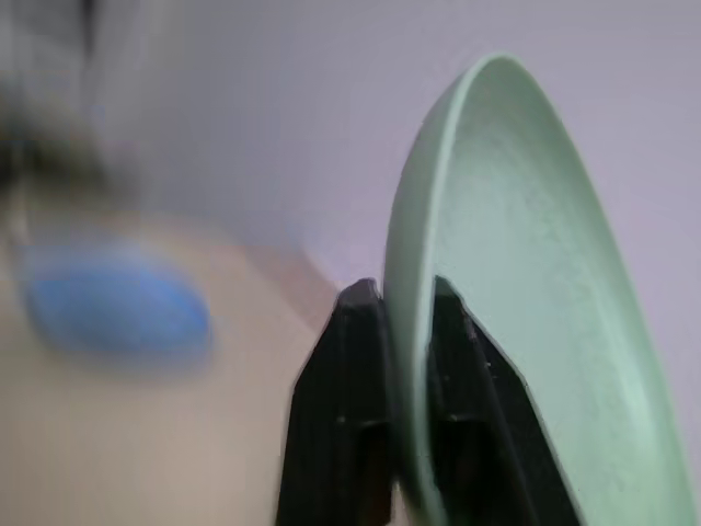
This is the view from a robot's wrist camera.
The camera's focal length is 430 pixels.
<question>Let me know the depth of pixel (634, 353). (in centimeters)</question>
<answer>approximately 21.5 cm</answer>
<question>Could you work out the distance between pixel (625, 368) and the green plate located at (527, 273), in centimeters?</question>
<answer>approximately 9.5 cm</answer>
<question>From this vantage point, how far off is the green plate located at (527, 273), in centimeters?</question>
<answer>approximately 16.3 cm</answer>
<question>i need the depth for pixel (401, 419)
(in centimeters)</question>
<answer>approximately 6.7 cm</answer>
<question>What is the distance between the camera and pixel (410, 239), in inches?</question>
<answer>approximately 2.9 in</answer>
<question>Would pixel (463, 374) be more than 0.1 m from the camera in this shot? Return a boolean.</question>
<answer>false</answer>
